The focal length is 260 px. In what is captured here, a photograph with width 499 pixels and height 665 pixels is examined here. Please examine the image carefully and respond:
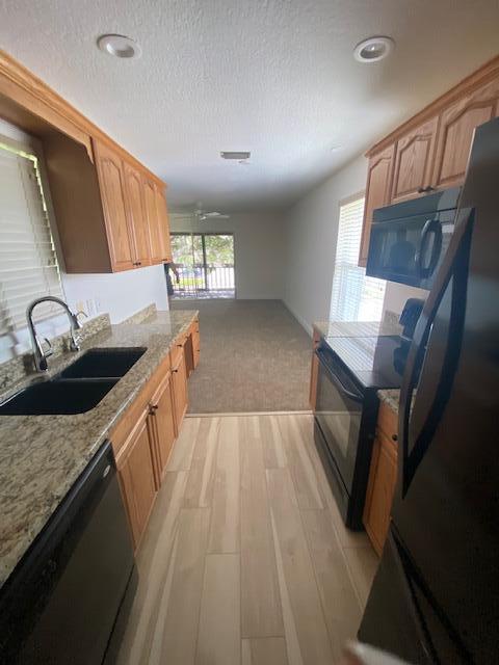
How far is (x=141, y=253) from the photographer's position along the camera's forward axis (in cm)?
247

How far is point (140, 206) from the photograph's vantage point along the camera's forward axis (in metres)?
2.47

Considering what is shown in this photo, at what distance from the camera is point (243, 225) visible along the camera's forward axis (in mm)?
7387

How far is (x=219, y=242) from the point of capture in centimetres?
785

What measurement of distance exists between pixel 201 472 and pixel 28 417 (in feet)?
4.07

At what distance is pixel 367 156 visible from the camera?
1.90m

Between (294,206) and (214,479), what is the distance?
5.94 meters

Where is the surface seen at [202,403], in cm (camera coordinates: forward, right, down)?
(278, -50, 75)

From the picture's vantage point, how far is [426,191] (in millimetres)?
1329

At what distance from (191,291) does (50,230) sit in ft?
22.6

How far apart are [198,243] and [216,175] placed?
182 inches

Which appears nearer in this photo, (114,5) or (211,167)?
(114,5)

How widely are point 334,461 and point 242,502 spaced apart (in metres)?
0.65

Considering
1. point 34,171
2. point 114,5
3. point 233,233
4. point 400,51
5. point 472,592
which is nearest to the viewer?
point 472,592

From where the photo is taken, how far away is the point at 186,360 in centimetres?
316

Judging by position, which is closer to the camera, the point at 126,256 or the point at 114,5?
the point at 114,5

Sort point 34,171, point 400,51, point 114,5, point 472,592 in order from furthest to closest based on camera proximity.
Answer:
1. point 34,171
2. point 400,51
3. point 114,5
4. point 472,592

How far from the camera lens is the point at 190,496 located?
1.76 metres

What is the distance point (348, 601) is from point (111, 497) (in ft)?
3.94

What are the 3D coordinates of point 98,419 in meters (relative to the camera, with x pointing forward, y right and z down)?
(1.04, -0.60, 0.34)

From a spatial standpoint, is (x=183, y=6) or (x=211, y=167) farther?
(x=211, y=167)

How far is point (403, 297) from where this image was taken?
2096 millimetres

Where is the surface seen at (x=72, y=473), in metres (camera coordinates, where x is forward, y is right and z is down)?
(0.80, -0.54, 0.43)
